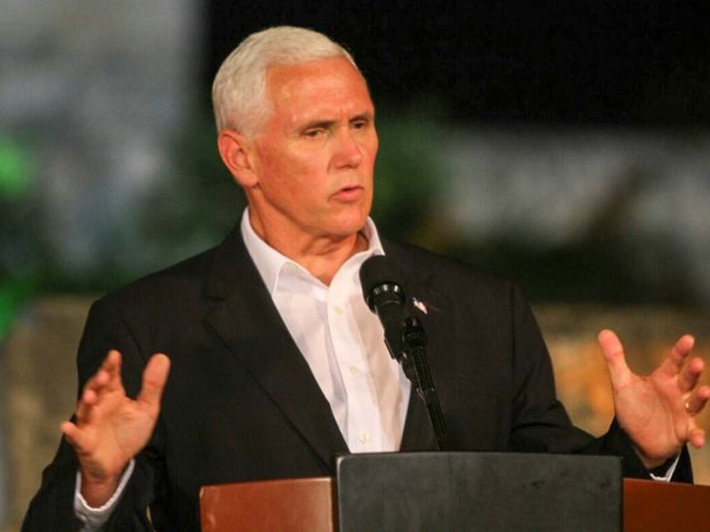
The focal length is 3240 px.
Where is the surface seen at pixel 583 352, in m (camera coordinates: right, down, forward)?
(0.66, 0.25, 9.32)

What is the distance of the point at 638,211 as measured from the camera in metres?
9.90

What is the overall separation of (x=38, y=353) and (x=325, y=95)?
306cm

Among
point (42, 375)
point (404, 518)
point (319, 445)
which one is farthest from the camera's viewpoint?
point (42, 375)

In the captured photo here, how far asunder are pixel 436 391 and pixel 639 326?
14.3 feet

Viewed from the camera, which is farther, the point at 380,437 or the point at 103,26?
the point at 103,26

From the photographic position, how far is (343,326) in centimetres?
578

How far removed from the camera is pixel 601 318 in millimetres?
9453

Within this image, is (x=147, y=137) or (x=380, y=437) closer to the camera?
(x=380, y=437)

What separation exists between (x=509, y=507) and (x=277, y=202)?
74.8 inches

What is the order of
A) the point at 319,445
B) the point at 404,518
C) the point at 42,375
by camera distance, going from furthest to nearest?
1. the point at 42,375
2. the point at 319,445
3. the point at 404,518

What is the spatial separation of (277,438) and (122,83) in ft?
12.5

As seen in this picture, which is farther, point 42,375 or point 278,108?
point 42,375

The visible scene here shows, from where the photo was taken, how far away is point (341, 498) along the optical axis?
417 cm

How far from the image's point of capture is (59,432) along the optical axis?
876 centimetres

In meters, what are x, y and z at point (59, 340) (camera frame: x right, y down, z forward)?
(-0.80, 0.20, 8.78)

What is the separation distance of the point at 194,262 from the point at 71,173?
2985 millimetres

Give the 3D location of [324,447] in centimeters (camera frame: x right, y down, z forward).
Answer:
(-5, 31, 545)

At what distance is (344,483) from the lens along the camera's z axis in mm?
4172

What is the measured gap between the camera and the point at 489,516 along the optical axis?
4211 millimetres

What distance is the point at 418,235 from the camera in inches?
380

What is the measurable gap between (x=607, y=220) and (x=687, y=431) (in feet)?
16.2

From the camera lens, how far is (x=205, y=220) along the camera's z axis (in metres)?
9.34
